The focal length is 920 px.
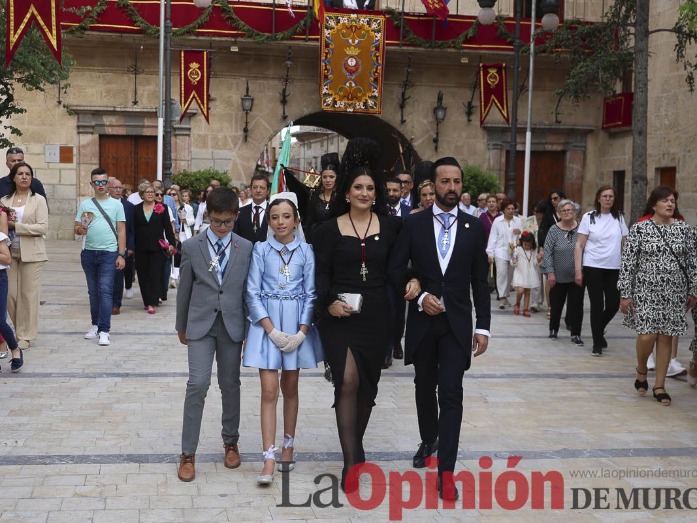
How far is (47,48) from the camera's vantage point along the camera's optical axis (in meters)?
17.1

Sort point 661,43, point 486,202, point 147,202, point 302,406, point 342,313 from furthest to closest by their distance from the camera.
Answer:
1. point 661,43
2. point 486,202
3. point 147,202
4. point 302,406
5. point 342,313

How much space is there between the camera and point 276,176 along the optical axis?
9.65 meters

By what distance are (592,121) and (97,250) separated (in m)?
20.8

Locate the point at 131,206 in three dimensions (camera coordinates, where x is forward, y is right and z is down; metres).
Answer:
(13.22, -3.12, -0.80)

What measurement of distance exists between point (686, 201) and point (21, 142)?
17487 millimetres

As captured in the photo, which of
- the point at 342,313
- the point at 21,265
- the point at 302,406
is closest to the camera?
the point at 342,313

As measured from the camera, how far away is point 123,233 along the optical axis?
10546 mm

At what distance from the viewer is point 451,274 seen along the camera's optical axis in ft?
18.2

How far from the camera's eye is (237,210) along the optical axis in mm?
5818

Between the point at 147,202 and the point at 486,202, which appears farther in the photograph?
the point at 486,202

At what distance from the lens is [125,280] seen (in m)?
14.5

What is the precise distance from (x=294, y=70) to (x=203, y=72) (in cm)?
361

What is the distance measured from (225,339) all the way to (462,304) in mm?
1505

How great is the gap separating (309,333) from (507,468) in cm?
158

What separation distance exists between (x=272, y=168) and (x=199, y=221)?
117ft

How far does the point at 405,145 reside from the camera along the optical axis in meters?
27.7

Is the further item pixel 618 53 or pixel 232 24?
pixel 232 24

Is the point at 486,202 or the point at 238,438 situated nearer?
the point at 238,438

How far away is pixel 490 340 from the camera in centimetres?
1129

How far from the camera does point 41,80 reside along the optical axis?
17778mm

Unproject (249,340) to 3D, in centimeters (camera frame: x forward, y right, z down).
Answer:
(563, -61, 48)

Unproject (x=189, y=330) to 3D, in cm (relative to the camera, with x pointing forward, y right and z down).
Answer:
(572, -99, 43)
